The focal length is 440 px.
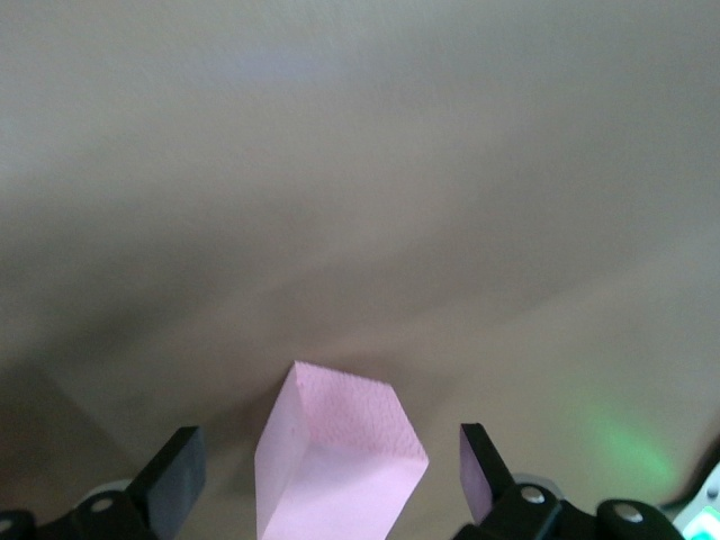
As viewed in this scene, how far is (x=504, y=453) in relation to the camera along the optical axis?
289 mm

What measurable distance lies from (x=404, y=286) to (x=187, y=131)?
0.122 meters

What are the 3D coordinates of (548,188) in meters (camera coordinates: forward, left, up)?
(0.222, -0.095, 0.043)

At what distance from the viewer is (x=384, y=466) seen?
18.4 cm

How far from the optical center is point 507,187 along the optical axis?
8.54 inches

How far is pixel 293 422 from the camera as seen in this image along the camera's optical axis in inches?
7.67

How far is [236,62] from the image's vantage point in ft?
0.555

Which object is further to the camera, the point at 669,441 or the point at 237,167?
the point at 669,441

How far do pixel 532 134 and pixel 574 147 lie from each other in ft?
0.084

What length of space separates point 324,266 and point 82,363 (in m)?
0.120

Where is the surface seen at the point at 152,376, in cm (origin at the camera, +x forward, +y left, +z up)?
(20.8, 10.1, -5.0)

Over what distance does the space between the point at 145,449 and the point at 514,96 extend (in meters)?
0.252

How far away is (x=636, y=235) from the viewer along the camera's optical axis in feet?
0.810

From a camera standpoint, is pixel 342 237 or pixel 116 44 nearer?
pixel 116 44

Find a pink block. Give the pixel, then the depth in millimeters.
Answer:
(338,462), 177 millimeters

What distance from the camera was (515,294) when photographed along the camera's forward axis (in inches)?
9.53

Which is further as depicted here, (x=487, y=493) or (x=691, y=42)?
(x=691, y=42)

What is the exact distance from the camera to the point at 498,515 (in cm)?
9.7
